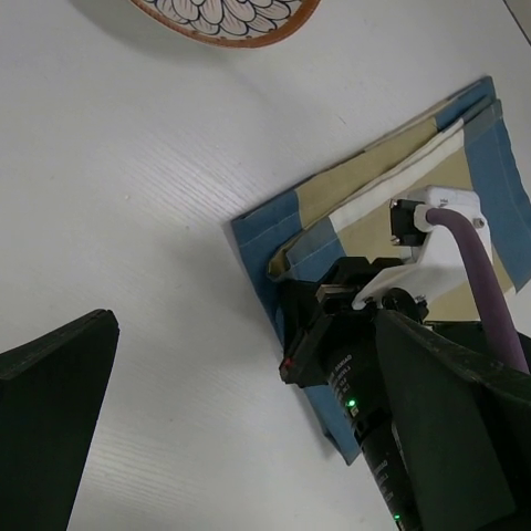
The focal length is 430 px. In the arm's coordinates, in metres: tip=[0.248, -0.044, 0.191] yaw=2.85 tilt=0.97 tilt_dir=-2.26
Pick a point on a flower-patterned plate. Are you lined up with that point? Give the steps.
Flower-patterned plate: at (220, 22)
Spot straight below the gripper: (129, 289)
Offset right in the picture ≈ 0.063 m
Offset up in the picture ≈ 0.196 m
Picture right, in the arm's axes = (cos(yaw), sin(yaw)) = (cos(2.85), sin(2.85)) = (-0.958, 0.287)
Picture up, in the arm's axes = (-sin(yaw), cos(yaw)) = (-0.287, -0.958)
Move = offset right × picture right + offset up × picture up = 0.063 × (-0.958, 0.287) + 0.196 × (-0.287, -0.958) = (-0.117, -0.170) m
Target = tip + move = (0.248, -0.044) + (-0.117, -0.170) = (0.131, -0.214) m
Distance to move = √((-0.117)² + (-0.170)²) = 0.206 m
Lined up (within 0.02 m)? 0.206 ≥ 0.02, so no
